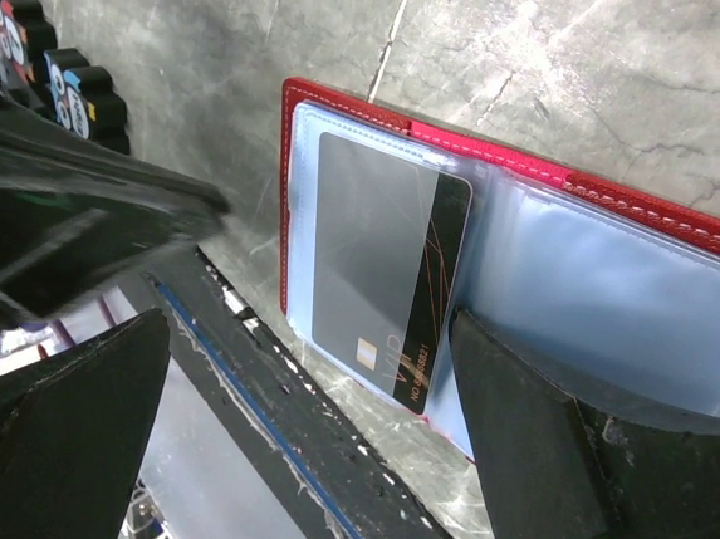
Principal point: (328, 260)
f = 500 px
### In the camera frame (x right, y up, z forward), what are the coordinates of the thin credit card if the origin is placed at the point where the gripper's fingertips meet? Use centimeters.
(2.4, 3.2, -0.3)

